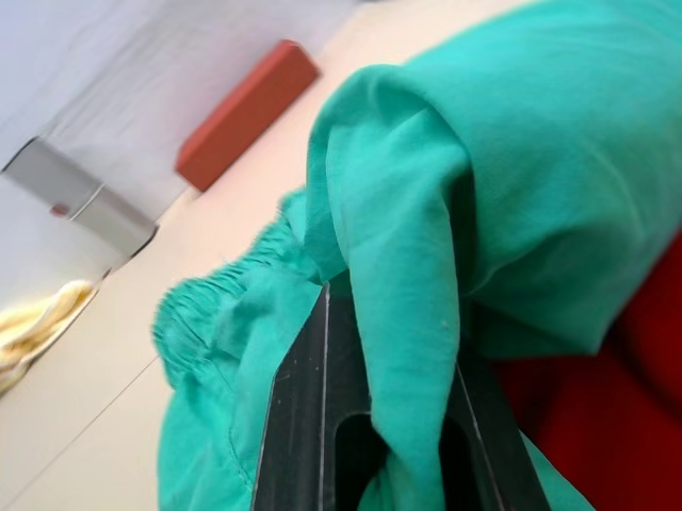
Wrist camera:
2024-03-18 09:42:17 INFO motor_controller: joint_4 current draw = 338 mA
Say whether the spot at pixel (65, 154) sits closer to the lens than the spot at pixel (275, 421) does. no
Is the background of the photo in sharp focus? No, the background appears soft and somewhat blurred.
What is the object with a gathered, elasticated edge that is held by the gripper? A green garment
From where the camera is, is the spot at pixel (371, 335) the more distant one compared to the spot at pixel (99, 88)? no
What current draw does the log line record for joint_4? The log line records a current draw of 338 mA for joint_4.
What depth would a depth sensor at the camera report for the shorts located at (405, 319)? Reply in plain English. Close to 0.059 m.
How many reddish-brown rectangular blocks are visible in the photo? One block
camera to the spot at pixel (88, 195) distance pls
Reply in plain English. Looks like 0.620 m.
